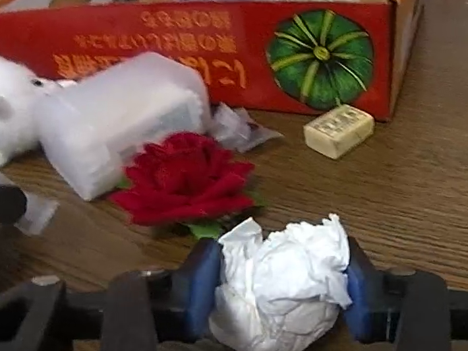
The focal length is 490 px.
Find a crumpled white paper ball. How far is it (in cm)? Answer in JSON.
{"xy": [280, 291], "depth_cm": 11.7}
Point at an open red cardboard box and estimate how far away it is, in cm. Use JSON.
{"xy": [211, 54], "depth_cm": 28.3}
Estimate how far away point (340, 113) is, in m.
0.263
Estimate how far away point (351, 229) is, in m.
0.207
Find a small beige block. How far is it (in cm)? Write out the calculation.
Position in the image: (338, 130)
Opposite edges: (311, 149), (366, 112)
Size in pixels = sqrt((366 - 311)^2 + (149 - 112)^2) = 66 px
True size: about 3.6 cm
Distance from the camera = focal length * true size / size in pixels = 490 * 3.6 / 66 = 26.7 cm
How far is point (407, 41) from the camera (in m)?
0.304
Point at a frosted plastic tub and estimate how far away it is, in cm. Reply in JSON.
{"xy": [122, 123], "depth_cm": 23.3}
